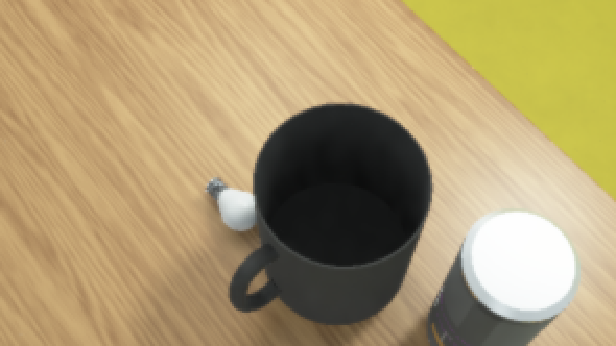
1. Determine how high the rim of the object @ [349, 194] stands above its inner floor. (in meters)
0.10 metres.
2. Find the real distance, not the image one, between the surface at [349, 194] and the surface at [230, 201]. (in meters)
0.08 metres.
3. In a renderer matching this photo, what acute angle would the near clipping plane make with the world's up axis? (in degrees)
66°.
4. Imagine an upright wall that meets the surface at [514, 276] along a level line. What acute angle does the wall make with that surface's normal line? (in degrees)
0°.
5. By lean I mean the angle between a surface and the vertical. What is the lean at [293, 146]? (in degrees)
0°.
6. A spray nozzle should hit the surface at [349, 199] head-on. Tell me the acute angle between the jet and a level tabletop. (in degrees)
89°.
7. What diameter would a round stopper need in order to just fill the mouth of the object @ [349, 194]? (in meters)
0.09 metres.
